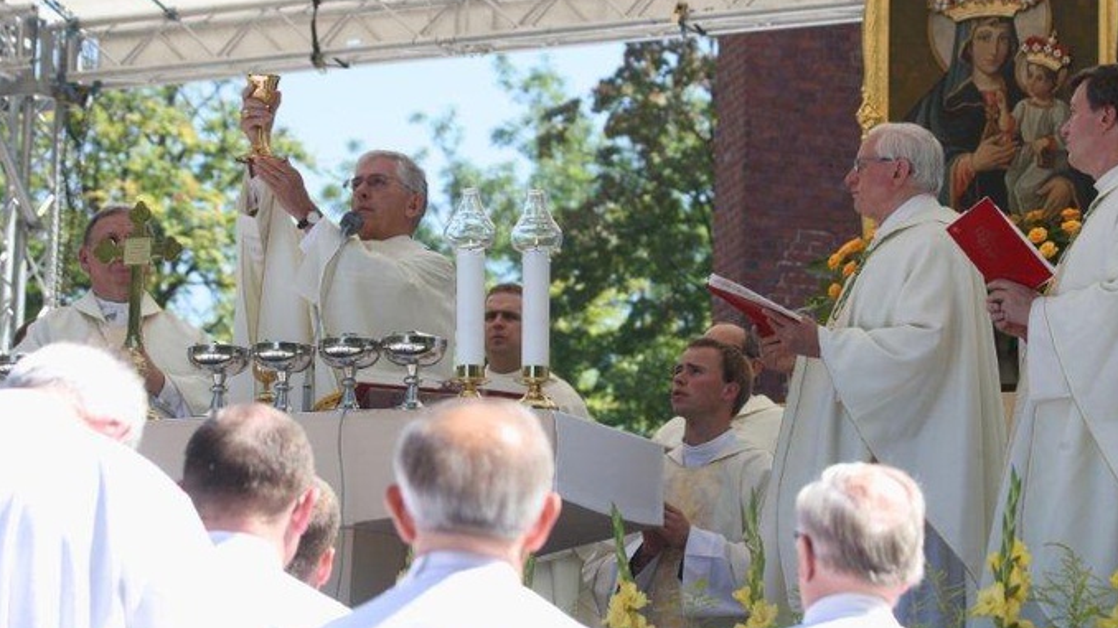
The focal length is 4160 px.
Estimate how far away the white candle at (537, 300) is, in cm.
1280.7
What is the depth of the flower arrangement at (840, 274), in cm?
1687.1
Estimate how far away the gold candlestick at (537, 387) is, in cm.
1266.0
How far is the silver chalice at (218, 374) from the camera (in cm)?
1283.0
